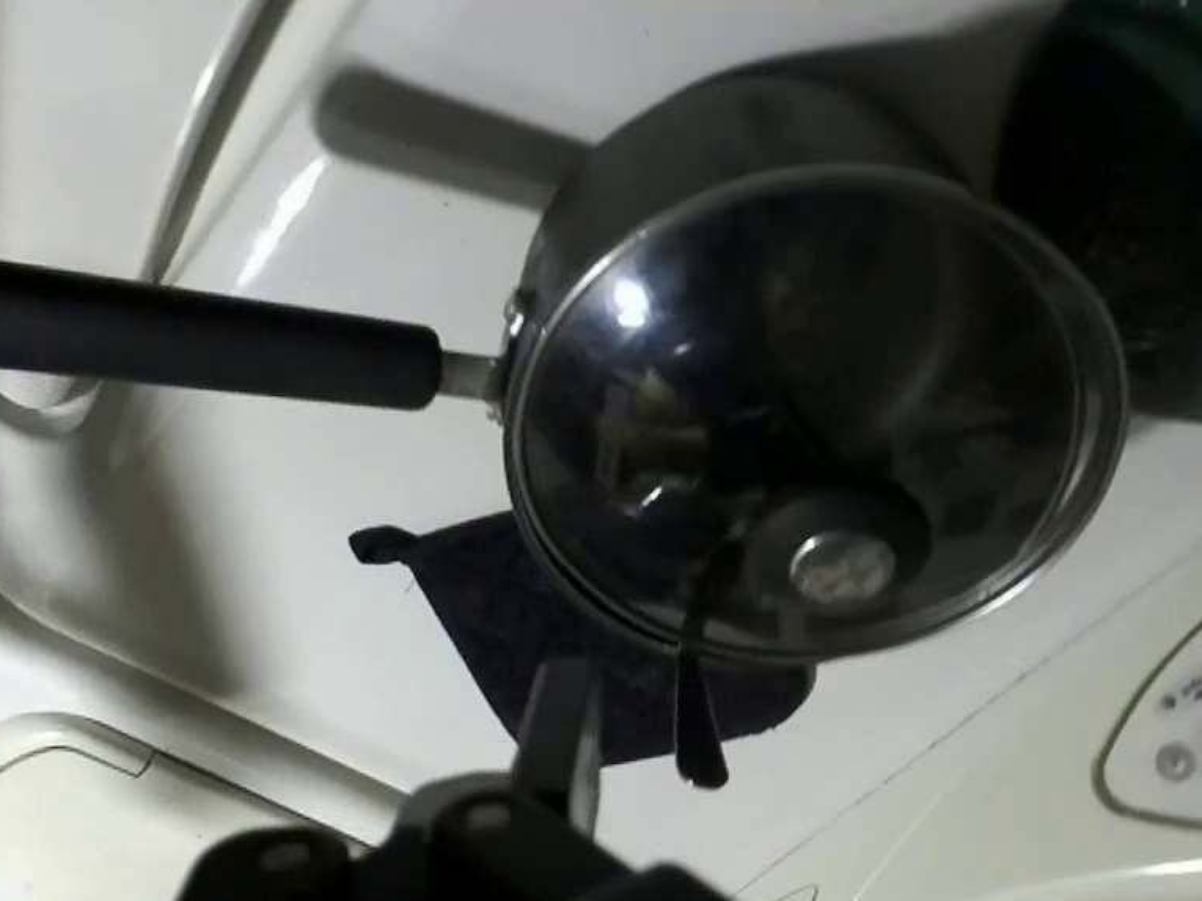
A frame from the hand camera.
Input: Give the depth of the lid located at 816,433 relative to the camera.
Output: 36.0 cm.
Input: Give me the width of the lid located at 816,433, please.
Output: 19.5 cm.
